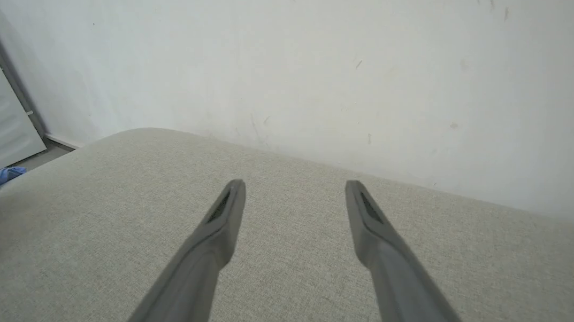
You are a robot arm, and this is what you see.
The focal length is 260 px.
Along the viewing direction, how far away is the spot at pixel (199,275) (mm)? A rough figure will do. Return JSON.
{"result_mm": 73}

More than 430 mm between the camera and the spot at pixel (106,56)? Return JSON.
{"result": true}

What's the depth to the pale wall at (330,42) (mm)? A rough figure will do. Return JSON.
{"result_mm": 412}

